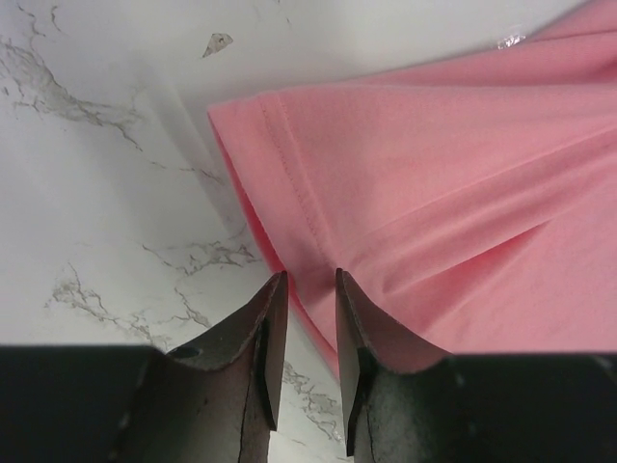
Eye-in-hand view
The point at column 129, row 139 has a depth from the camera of 13.7 cm.
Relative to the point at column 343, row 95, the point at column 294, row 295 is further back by 2.8 cm.
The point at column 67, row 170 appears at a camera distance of 13.7 cm.
